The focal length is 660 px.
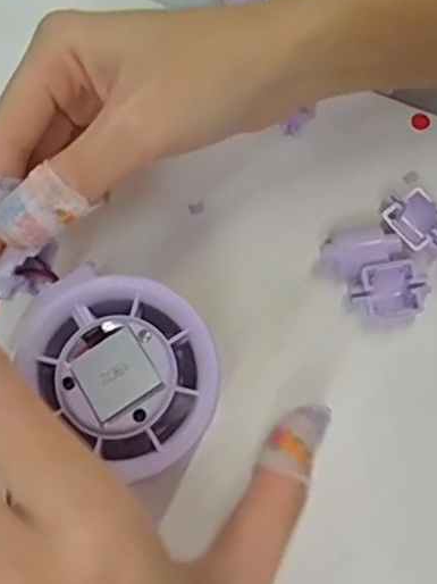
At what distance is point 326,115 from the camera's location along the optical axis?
0.895 ft

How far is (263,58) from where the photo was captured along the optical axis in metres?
0.199

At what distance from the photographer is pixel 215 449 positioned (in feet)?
0.792

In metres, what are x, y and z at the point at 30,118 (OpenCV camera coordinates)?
(-0.058, -0.054, 0.202)

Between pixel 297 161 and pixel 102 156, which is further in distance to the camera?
pixel 297 161

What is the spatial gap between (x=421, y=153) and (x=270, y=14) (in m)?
0.099

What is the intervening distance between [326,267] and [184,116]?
0.308 ft

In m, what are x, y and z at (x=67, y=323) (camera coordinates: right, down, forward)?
(-0.045, 0.009, 0.202)

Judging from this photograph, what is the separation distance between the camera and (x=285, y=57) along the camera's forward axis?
0.661 ft

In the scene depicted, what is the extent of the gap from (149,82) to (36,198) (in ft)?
0.158

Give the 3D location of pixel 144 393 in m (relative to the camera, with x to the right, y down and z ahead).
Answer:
(-0.021, 0.028, 0.194)

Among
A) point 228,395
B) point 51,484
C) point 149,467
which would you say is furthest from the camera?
point 228,395

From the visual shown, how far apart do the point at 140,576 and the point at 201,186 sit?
0.526ft

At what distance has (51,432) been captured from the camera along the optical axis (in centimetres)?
15.4

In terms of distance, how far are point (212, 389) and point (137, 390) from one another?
0.070 feet

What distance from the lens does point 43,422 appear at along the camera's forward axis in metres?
0.156

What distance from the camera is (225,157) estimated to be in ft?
0.882

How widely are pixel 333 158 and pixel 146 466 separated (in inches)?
5.76

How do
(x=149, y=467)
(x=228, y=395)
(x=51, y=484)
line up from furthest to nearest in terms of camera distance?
(x=228, y=395), (x=149, y=467), (x=51, y=484)

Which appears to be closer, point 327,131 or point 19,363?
point 19,363

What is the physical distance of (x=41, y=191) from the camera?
197 mm

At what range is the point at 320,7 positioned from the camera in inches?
8.04

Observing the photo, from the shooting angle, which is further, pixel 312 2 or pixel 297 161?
pixel 297 161
